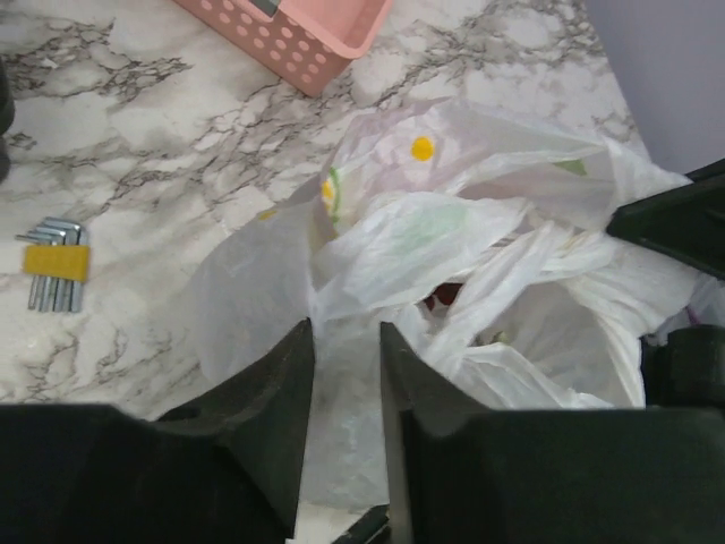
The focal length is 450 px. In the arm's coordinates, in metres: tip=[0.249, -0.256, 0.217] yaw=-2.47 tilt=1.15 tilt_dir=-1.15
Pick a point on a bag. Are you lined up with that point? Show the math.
Bag: at (539, 192)
Going straight down, the gripper lands at: (225, 353)
Offset right in the image ≈ 0.100 m
Offset up in the image ≈ 0.069 m
Image right, in the arm's axes = (cos(yaw), sin(yaw)) = (cos(-2.47), sin(-2.47)) = (-0.783, -0.622)
Image up, in the arm's axes = (-sin(yaw), cos(yaw)) = (0.622, -0.783)
Move = offset right · image right + offset up · image up = 0.100 · (-0.783, -0.622) + 0.069 · (0.622, -0.783) = (-0.035, -0.116) m
Goal = tip + move = (0.249, -0.256) + (-0.035, -0.116) = (0.214, -0.372) m
Distance to move = √((-0.035)² + (-0.116)²) = 0.121 m
Lined up (within 0.02 m)? 0.121 ≥ 0.02, so no
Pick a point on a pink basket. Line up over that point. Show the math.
Pink basket: at (308, 42)
Going straight down, the gripper lands at: (225, 353)
Offset right in the image ≈ 0.030 m
Offset up in the image ≈ 0.221 m
Image right, in the arm's axes = (cos(yaw), sin(yaw)) = (cos(-2.47), sin(-2.47)) = (-0.783, -0.622)
Image up, in the arm's axes = (-sin(yaw), cos(yaw)) = (0.622, -0.783)
Move = offset right · image right + offset up · image up = 0.030 · (-0.783, -0.622) + 0.221 · (0.622, -0.783) = (0.114, -0.192) m
Goal = tip + move = (0.249, -0.256) + (0.114, -0.192) = (0.363, -0.448) m
Distance to move = √(0.114² + (-0.192)²) = 0.223 m
Lined up already (within 0.02 m)? 0.223 ≥ 0.02, so no
